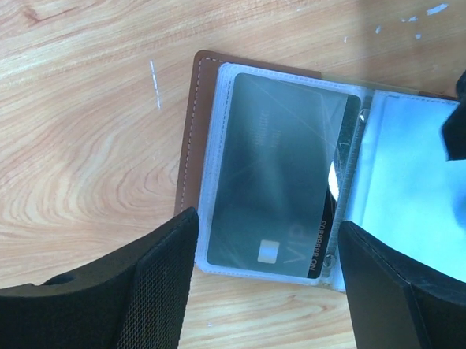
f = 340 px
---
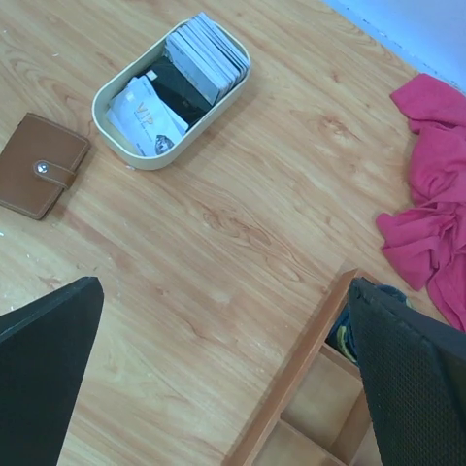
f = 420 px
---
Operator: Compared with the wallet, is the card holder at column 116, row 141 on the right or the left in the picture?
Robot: Right
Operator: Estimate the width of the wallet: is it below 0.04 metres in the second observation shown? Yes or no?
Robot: No
